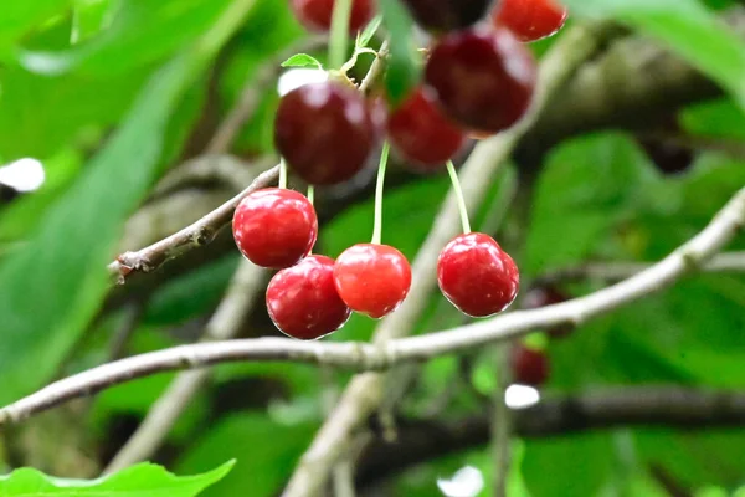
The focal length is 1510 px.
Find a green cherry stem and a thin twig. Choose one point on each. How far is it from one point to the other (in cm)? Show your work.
Green cherry stem: at (380, 194), depth ≈ 39.7 cm
Thin twig: at (188, 234), depth ≈ 34.9 cm
Gap across the image ≈ 4.6 cm
Depth gap = 39.7 - 34.9 = 4.8 cm
Total distance = √(gap across the image² + depth gap²) = √(4.6² + 4.8²) = 6.6 cm
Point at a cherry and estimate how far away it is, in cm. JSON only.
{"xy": [482, 77], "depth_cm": 27.2}
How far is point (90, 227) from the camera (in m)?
0.235
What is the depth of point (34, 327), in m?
0.232
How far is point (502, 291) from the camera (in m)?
0.364
